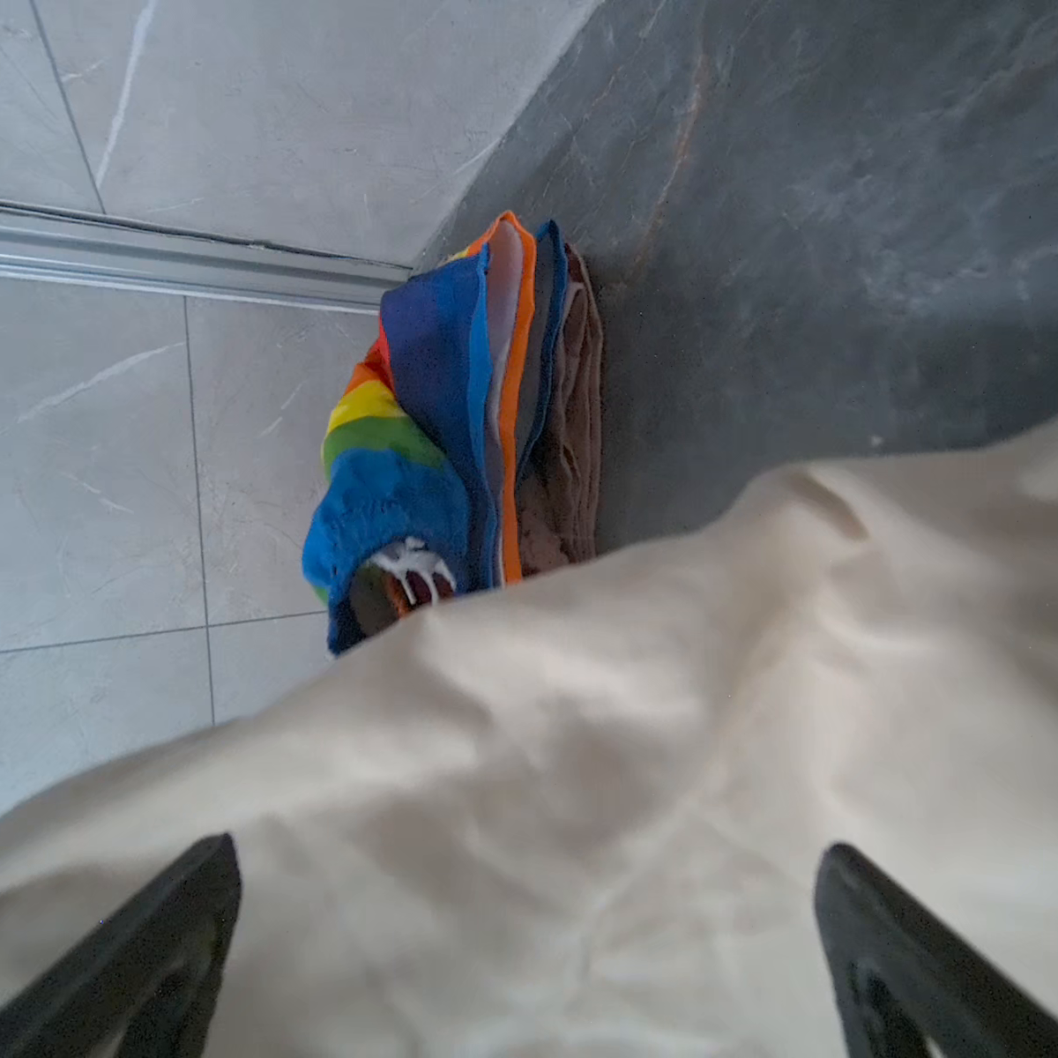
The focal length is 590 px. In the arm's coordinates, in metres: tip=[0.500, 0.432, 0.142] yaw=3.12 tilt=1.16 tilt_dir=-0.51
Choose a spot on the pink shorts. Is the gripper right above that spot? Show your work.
Pink shorts: at (573, 439)
Spot straight below the gripper: (949, 735)
Offset right in the picture ≈ -0.155 m
Offset up in the picture ≈ 0.085 m
Picture right, in the arm's axes = (cos(yaw), sin(yaw)) = (cos(3.12), sin(3.12)) = (-1.000, 0.022)
Picture up, in the arm's axes = (-sin(yaw), cos(yaw)) = (-0.022, -1.000)
Move = offset right × picture right + offset up × picture up = -0.155 × (-1.000, 0.022) + 0.085 × (-0.022, -1.000) = (0.153, -0.088) m
Goal = tip + move = (0.500, 0.432) + (0.153, -0.088) = (0.653, 0.344) m
Length of the move = √(0.153² + (-0.088)²) = 0.177 m
Lined up (within 0.02 m)? 0.177 ≥ 0.02, so no
